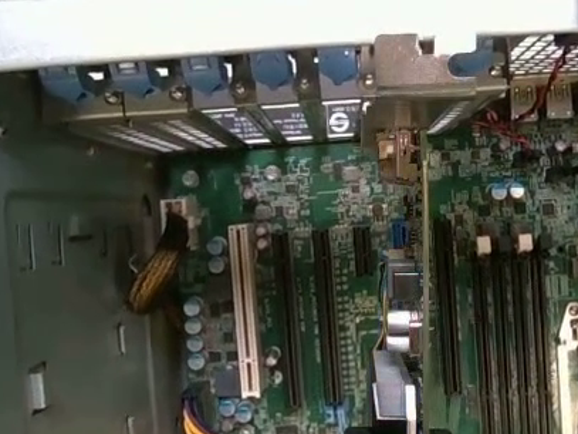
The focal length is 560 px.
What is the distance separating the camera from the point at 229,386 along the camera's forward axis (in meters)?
0.286

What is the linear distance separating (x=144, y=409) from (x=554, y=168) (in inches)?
8.96

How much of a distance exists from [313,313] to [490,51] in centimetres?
16.7

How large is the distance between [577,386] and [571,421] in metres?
0.019

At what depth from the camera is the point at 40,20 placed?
142 mm

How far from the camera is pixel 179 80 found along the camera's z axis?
18.1 centimetres

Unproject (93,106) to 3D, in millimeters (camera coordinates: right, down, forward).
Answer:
(-61, -35, 184)

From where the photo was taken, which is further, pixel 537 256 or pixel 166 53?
pixel 537 256

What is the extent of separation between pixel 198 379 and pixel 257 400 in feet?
0.106

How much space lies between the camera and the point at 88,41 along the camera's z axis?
14.1cm

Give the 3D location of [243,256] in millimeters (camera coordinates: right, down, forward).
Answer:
(-22, 20, 280)

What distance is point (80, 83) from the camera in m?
0.172

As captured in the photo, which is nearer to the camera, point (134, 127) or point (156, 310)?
point (134, 127)

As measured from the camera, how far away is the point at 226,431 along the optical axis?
0.922 ft

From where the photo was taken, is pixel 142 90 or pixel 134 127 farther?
pixel 134 127

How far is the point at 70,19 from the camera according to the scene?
0.464 feet

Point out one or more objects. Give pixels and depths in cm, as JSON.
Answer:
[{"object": "gpu", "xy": [392, 400], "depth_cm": 12.5}]

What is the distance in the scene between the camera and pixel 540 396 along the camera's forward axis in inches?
10.82
